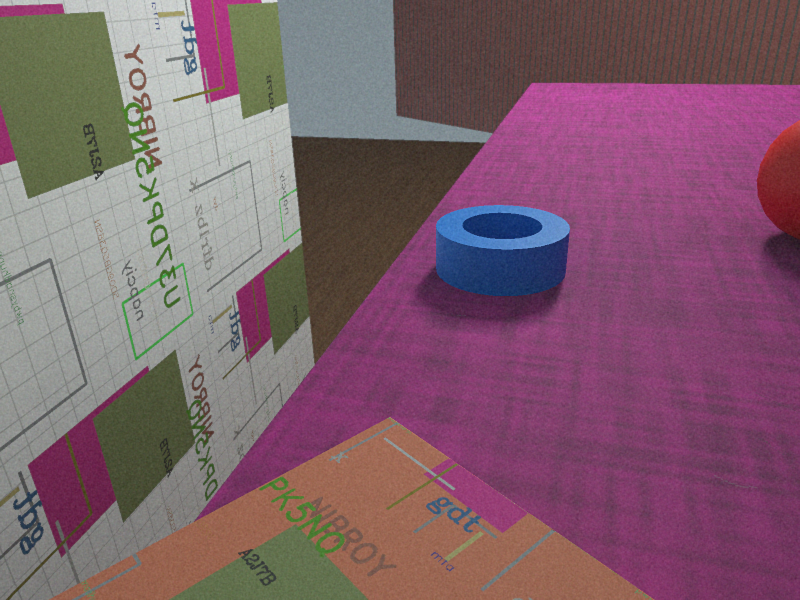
| Distance (the surface at (779,127), the surface at (185,464)) | 26.6 inches |
| Distance (the surface at (149,573), the surface at (449,233)) | 7.0 inches |
| Distance (the surface at (502,559), the surface at (314,589)) | 1.1 inches |
| the surface at (314,589) depth from viewpoint | 3.5 inches |
| farther item, the surface at (498,569) vs the surface at (449,233) | the surface at (449,233) |
| viewer distance to the surface at (779,127) | 19.7 inches |
| viewer distance to the surface at (149,573) | 3.6 inches |
